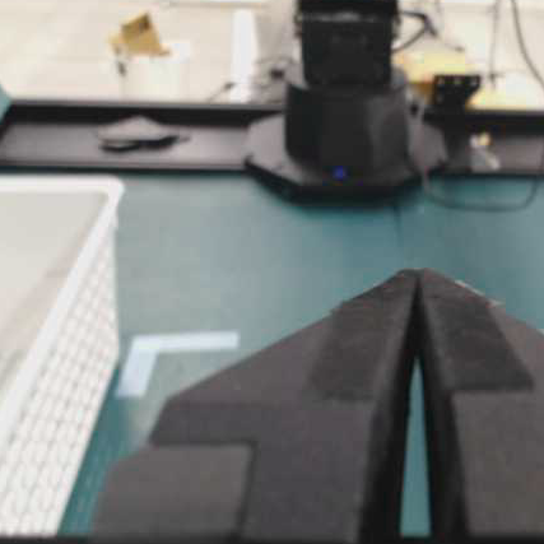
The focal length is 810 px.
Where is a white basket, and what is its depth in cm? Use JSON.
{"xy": [51, 395], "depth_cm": 40.4}
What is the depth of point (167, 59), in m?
2.35
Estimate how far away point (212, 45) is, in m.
3.36
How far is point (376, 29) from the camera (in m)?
0.76
